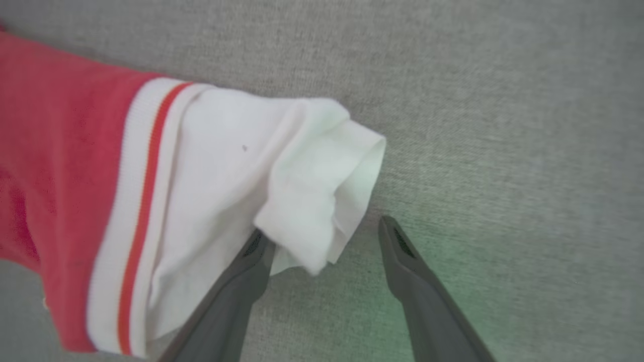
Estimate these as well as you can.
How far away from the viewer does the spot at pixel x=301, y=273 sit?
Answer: It's about 11.4 centimeters away.
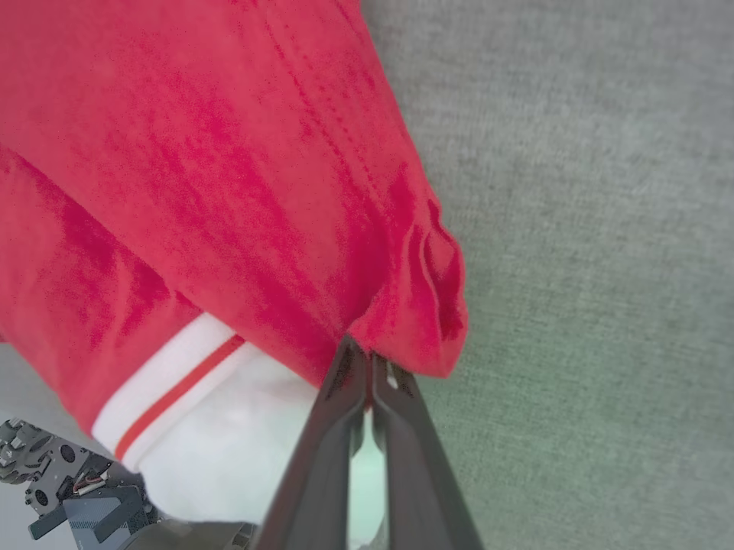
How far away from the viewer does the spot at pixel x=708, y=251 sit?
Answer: It's about 9.5 centimeters away.
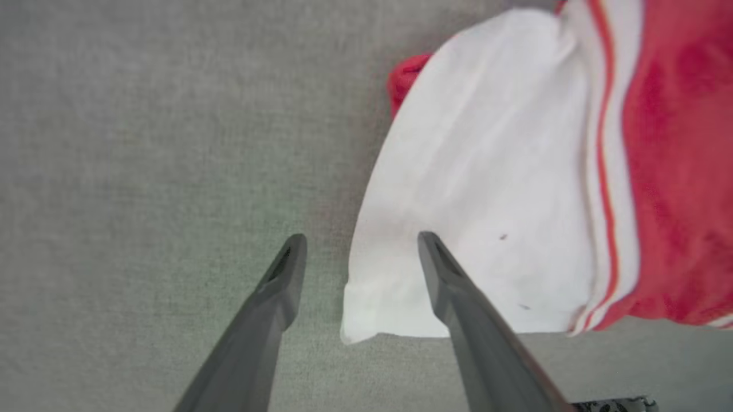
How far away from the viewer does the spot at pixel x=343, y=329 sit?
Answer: It's about 12.9 centimeters away.
